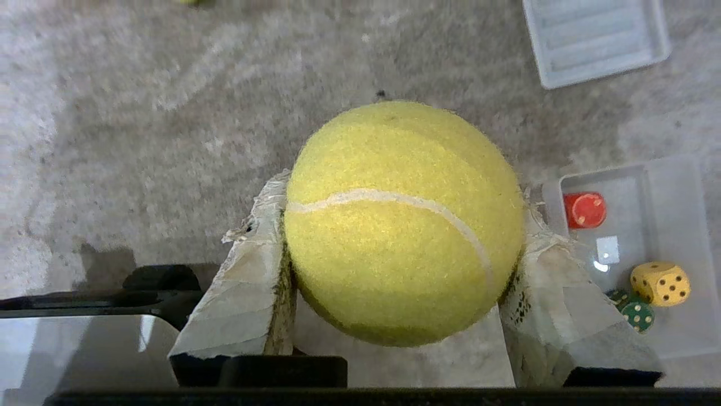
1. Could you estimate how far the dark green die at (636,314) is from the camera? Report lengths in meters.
0.501 meters
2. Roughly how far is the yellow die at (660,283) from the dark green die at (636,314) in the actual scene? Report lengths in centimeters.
5.5 centimeters
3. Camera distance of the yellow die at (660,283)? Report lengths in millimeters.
499 millimeters
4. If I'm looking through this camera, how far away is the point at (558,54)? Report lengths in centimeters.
54.0 centimeters
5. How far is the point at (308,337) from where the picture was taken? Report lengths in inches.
23.2 inches
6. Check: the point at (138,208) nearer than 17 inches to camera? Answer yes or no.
no
